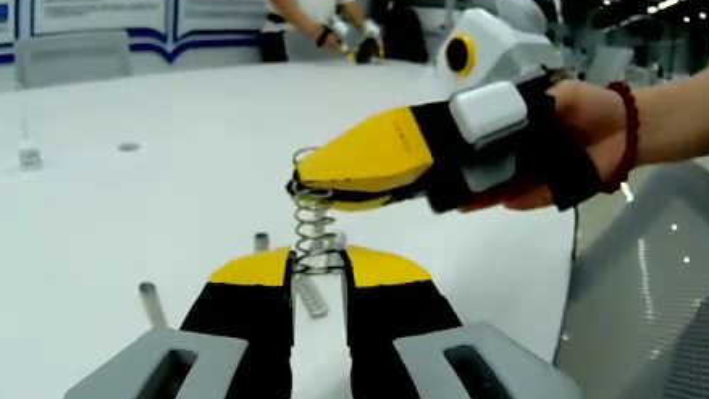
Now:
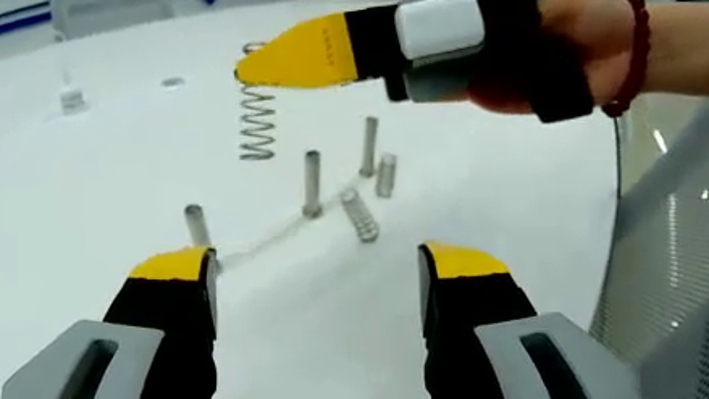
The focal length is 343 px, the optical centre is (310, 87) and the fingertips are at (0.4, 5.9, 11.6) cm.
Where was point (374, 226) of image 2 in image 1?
[323, 304]
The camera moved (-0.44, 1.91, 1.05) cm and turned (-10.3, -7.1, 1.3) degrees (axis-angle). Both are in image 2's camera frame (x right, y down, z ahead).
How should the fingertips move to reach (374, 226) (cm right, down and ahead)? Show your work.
Match in image 1: (323, 304)
Lens distortion: too large to triangulate
Estimated depth ≈ 24.4 cm
Right of the camera ≈ 4.9 cm
Down from the camera ≈ 10.6 cm
Offset = (right, down, depth) - fingertips = (4.9, 10.6, 24.4) - (0.4, 5.9, 11.6) = (4.5, 4.7, 12.8) cm
Between the fingers? no
